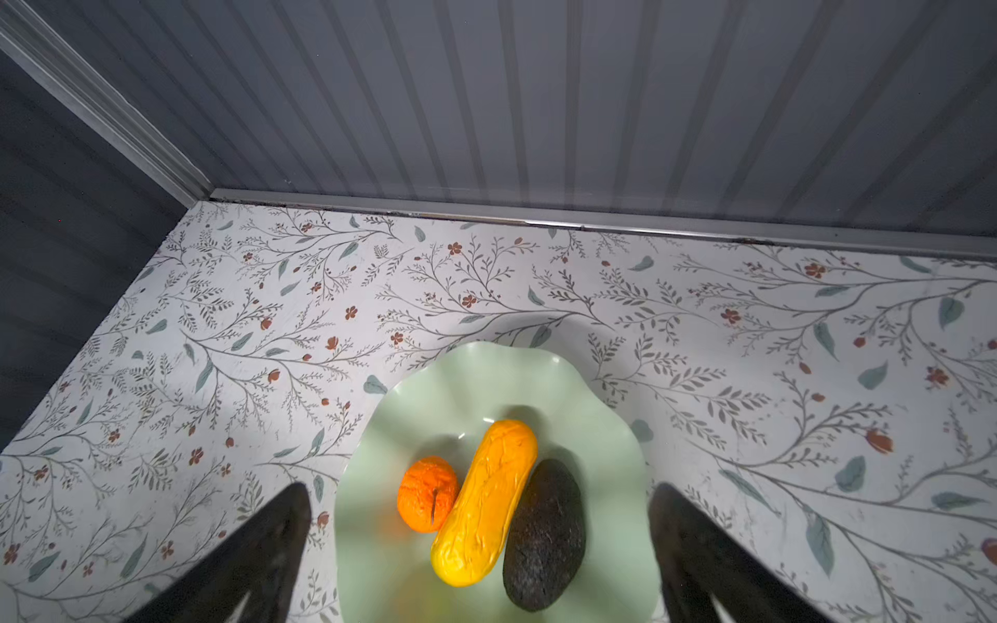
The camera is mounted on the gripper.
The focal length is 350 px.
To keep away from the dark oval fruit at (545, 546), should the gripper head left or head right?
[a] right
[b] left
b
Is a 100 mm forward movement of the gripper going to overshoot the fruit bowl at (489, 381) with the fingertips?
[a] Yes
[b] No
b
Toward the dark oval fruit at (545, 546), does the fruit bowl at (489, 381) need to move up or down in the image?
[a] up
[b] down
b
